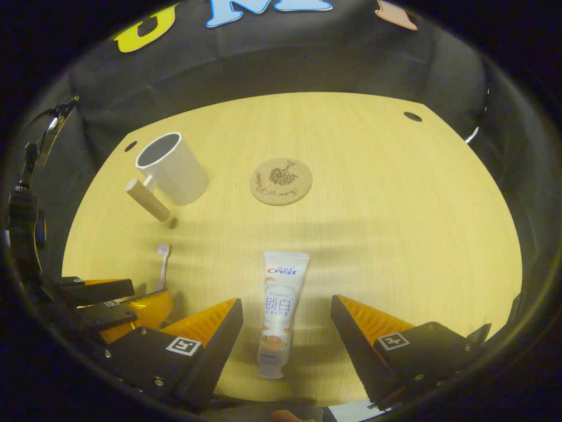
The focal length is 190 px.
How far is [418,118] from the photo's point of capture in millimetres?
309

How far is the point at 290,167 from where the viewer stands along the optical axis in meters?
0.23

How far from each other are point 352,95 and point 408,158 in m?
0.28

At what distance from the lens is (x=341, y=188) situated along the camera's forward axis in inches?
8.34

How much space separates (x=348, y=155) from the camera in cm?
24.1

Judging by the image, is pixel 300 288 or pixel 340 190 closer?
pixel 300 288

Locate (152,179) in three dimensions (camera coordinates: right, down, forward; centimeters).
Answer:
(-13.4, -3.9, 15.9)

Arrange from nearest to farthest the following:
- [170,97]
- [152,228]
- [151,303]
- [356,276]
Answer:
[151,303]
[356,276]
[152,228]
[170,97]

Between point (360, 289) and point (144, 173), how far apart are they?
254 mm

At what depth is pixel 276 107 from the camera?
33.5cm

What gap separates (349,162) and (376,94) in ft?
1.33

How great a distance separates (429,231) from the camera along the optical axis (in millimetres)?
170

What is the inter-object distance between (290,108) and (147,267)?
396mm

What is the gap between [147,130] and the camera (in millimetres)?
380

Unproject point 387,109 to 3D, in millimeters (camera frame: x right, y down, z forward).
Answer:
(249, -275, 326)

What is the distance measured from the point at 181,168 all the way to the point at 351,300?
21.7 cm

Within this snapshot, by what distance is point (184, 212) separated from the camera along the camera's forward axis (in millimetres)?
215

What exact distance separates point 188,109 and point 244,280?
59.4 cm

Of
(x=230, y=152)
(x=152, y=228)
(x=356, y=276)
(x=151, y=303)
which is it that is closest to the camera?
(x=151, y=303)

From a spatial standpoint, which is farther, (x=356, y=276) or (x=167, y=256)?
(x=167, y=256)

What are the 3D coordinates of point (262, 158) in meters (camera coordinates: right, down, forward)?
(-0.026, -0.083, 0.249)

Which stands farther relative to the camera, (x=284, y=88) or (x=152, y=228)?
(x=284, y=88)

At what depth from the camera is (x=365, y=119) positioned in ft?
0.97
